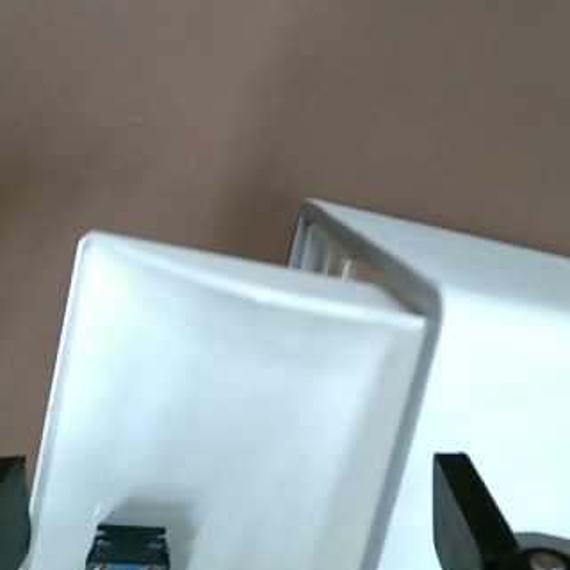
Query: Relative to the line the gripper points along, is the drawer at <236, 373> more than 2 cm off? Return a boolean.
Result: True
Query: If the camera-carrying gripper advances 6 cm, do the fingertips stop short of the point even with the drawer at <236, 373>? Return a boolean.
Result: True
